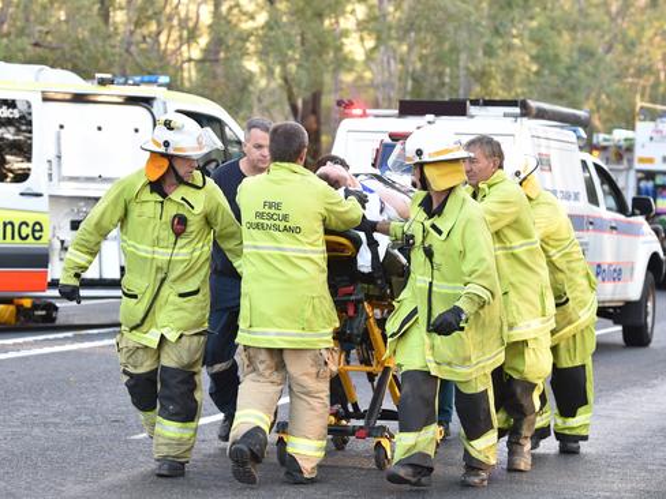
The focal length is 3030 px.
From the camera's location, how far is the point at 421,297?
14791 millimetres

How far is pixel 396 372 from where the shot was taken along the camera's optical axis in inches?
663

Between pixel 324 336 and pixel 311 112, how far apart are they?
52266 mm

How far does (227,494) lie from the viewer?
14.7 metres

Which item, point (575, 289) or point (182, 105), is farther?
point (182, 105)

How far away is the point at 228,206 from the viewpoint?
1554cm

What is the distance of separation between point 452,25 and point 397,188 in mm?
45648

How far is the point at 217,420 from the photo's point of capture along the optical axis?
19108 millimetres

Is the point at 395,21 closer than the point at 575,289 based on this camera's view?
No

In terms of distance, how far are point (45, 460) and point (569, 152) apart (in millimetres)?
12228

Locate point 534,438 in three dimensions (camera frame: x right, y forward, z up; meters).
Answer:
(1.16, 17.40, -1.08)

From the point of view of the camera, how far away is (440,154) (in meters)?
14.7

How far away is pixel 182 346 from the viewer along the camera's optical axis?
15128mm

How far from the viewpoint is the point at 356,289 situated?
1584 cm

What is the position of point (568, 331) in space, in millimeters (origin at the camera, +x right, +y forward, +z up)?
(1358, 17492, -476)

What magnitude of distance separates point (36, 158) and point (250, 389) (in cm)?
1413

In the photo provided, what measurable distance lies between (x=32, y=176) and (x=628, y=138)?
23.6 metres

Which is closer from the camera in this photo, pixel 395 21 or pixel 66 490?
pixel 66 490

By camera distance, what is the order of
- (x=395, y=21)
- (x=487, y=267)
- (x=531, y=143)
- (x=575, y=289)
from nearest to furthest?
(x=487, y=267) < (x=575, y=289) < (x=531, y=143) < (x=395, y=21)

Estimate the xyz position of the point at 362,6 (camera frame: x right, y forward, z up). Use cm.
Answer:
(62, 6363, 511)

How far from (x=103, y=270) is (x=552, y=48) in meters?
44.1

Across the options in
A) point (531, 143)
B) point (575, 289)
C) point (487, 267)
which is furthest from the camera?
point (531, 143)

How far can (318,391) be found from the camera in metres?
15.0
